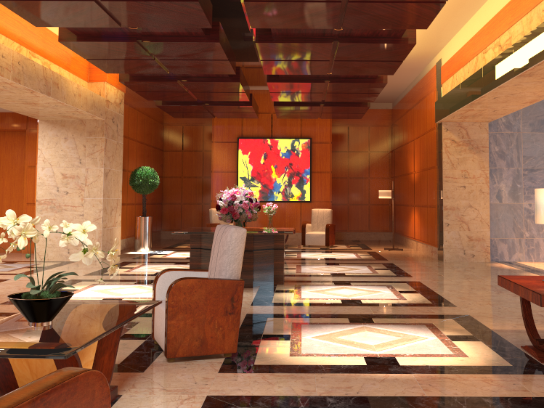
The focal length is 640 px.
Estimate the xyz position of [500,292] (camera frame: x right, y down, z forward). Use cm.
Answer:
(295, 114, 830)

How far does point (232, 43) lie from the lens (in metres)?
12.2

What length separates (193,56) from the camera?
31.0ft

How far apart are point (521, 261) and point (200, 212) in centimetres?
1003

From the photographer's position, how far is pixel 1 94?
382 inches

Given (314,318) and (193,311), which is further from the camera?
(314,318)

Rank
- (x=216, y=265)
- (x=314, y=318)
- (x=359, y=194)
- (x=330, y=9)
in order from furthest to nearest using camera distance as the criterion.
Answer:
(x=359, y=194) > (x=330, y=9) > (x=314, y=318) > (x=216, y=265)

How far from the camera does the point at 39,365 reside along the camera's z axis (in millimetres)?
3369

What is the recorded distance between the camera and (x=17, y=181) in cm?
1453

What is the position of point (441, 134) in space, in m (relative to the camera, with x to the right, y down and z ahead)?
(3.34, -1.36, 12.45)

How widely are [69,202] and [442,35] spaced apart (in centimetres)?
779

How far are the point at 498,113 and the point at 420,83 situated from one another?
3.74 metres

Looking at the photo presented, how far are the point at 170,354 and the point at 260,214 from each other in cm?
1265

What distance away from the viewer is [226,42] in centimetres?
940

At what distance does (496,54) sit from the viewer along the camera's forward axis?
8.90 metres

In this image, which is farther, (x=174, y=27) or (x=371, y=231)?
(x=371, y=231)

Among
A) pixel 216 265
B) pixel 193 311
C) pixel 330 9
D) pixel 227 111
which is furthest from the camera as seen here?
pixel 227 111

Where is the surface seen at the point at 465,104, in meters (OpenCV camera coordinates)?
(3.16, -1.63, 10.30)

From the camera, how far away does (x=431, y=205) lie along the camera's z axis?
1341 centimetres

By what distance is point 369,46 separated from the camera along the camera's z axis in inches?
338

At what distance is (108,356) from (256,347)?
1590mm

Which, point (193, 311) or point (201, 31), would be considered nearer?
point (193, 311)

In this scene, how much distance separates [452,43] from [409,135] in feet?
15.0
